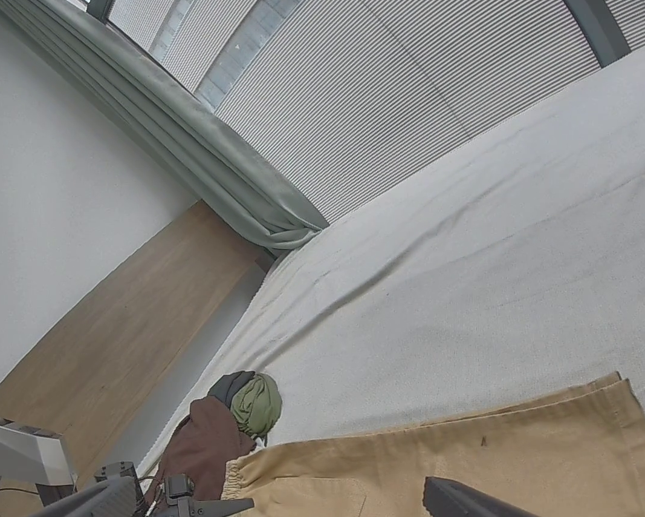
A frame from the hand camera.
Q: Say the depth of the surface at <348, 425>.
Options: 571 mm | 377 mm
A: 377 mm
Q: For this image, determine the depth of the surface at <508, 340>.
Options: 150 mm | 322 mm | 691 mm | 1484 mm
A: 322 mm
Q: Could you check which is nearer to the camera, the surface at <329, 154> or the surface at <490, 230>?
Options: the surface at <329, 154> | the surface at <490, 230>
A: the surface at <490, 230>
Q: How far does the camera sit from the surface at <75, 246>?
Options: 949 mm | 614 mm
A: 949 mm
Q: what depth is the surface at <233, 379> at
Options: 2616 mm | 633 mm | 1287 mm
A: 633 mm
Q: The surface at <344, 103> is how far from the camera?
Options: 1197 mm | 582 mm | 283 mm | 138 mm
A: 1197 mm
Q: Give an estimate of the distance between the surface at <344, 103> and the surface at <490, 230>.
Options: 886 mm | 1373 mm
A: 886 mm
